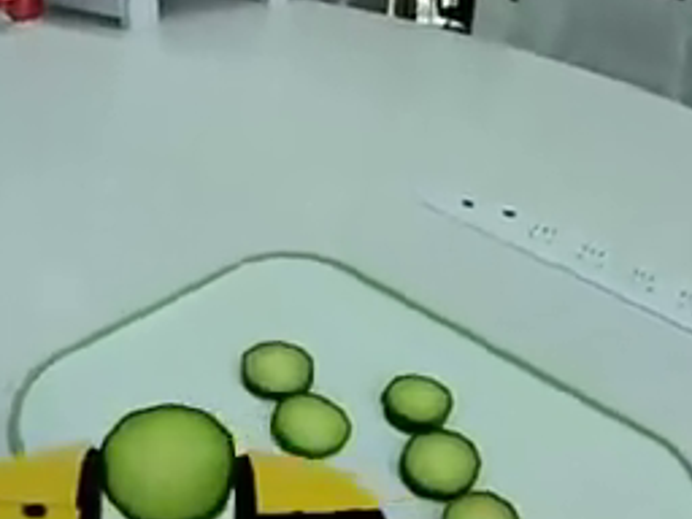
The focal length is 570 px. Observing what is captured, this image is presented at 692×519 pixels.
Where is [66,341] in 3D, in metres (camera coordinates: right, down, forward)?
(-0.135, 0.044, 0.256)

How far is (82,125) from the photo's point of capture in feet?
1.53

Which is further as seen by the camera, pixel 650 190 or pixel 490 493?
pixel 650 190

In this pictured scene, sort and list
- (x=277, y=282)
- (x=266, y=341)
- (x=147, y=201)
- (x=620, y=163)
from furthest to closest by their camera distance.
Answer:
(x=620, y=163)
(x=147, y=201)
(x=277, y=282)
(x=266, y=341)

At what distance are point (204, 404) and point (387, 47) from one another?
0.70 meters

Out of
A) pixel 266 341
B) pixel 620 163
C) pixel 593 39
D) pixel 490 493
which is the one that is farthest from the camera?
pixel 593 39

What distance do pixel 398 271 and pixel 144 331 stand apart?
15.4 cm

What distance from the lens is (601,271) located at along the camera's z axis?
1.216ft

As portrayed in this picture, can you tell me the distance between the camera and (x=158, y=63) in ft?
2.11

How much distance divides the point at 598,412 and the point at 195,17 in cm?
89.4

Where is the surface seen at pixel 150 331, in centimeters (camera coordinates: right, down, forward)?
(-9.4, 3.7, 26.6)

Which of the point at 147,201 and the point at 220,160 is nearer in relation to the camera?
the point at 147,201

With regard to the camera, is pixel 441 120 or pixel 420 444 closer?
pixel 420 444

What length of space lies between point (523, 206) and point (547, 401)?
0.670 ft

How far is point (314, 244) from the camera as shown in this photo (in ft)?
1.17

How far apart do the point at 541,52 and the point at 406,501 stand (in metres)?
0.93

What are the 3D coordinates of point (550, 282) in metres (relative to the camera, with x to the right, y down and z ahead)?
(0.134, 0.018, 0.355)

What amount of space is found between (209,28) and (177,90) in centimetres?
32.2

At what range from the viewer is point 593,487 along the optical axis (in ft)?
0.74

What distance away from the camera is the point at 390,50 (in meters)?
0.80

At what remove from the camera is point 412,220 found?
1.306 feet

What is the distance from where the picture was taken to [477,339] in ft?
0.97

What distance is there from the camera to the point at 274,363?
10.04 inches
